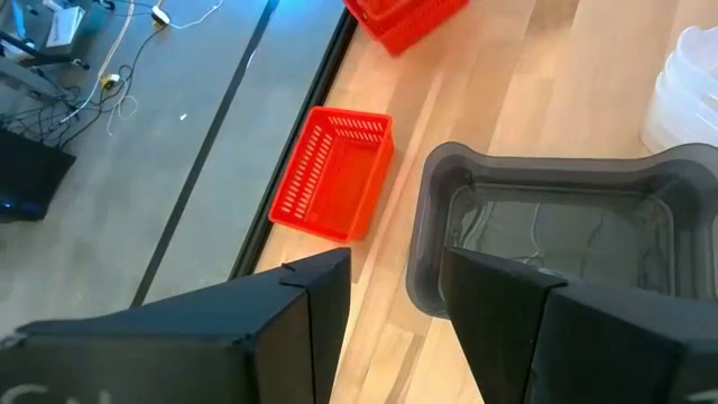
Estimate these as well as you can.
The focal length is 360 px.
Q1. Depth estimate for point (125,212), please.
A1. The distance from the camera to point (125,212) is 1.72 m.

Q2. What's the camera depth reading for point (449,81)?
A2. The camera sees point (449,81) at a depth of 0.46 m.

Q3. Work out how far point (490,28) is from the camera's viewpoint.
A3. The distance between the lens and point (490,28) is 0.46 m.

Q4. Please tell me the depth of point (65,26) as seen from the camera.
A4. The camera is separated from point (65,26) by 2.27 m.

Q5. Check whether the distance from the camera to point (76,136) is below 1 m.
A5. Nope

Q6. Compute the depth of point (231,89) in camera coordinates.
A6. The range from the camera to point (231,89) is 1.71 m.

